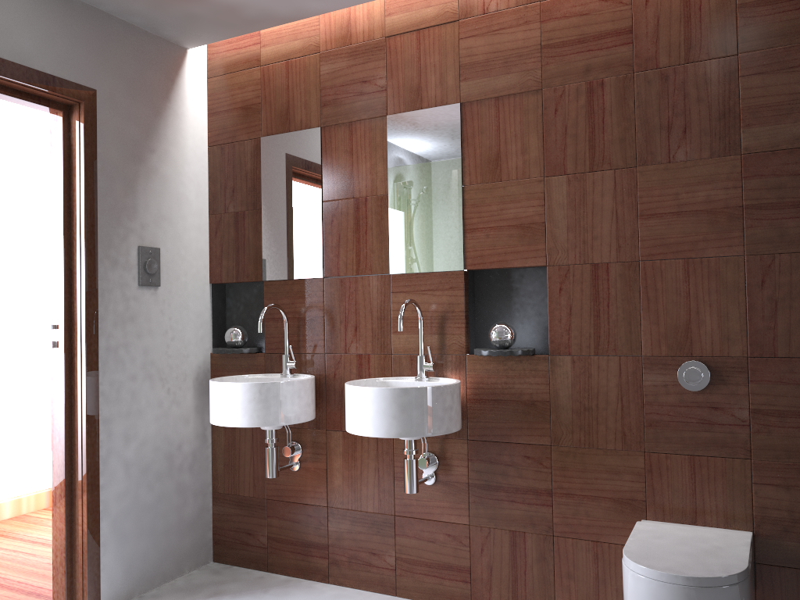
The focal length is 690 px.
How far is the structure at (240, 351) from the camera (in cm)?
311.3
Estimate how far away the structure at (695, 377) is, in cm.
221.9
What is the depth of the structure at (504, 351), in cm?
253.6
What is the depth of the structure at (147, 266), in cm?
287.2
